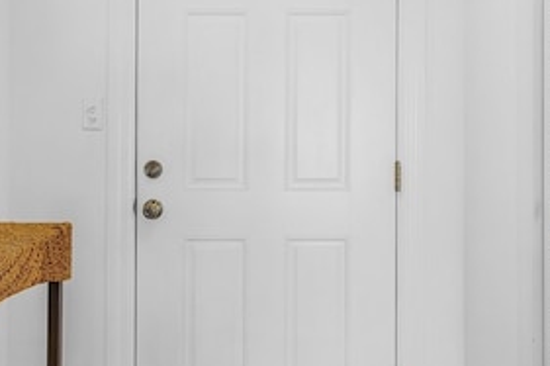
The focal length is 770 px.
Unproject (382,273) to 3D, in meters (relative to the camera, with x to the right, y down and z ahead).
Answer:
(0.38, 0.32, 2.77)

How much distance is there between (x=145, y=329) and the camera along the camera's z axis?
275 cm

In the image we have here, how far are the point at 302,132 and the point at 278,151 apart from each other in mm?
109

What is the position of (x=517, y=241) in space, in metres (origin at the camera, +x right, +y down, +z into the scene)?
(0.68, 0.16, 2.16)

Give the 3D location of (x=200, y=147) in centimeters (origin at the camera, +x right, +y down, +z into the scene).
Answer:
(-26, -13, 272)

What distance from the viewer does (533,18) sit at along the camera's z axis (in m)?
2.04

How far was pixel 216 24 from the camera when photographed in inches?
106

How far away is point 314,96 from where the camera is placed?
272 centimetres

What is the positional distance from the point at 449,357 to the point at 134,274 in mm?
1155

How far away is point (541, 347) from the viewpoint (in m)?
2.09

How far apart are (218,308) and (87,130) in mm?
782

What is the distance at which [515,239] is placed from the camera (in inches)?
85.6

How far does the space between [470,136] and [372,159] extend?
0.35 m

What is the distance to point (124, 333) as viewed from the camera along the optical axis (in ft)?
8.94

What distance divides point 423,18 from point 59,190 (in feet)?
4.66

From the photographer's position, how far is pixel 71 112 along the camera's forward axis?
105 inches

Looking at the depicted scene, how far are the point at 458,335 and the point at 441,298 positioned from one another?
0.48 ft

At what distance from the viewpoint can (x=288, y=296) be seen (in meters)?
2.77
